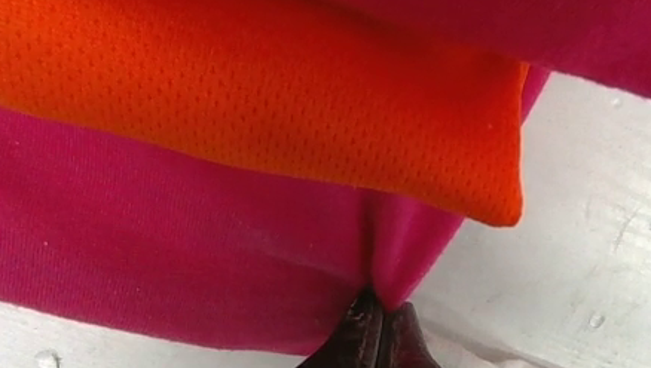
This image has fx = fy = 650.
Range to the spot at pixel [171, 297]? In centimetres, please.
14.2 cm.
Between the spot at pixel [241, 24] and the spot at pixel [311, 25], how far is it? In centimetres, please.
0.9 cm.
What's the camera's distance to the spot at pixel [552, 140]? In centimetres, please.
15.0 cm.
